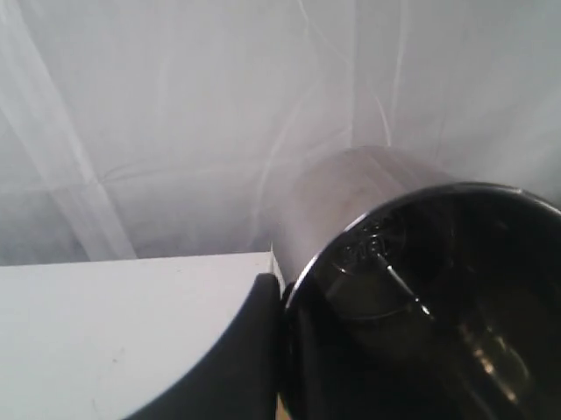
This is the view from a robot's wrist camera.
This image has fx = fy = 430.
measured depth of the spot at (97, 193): 49 cm
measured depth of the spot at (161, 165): 47 cm
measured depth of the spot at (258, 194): 50 cm
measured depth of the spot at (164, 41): 38 cm
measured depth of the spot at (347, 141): 45 cm
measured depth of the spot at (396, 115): 43 cm
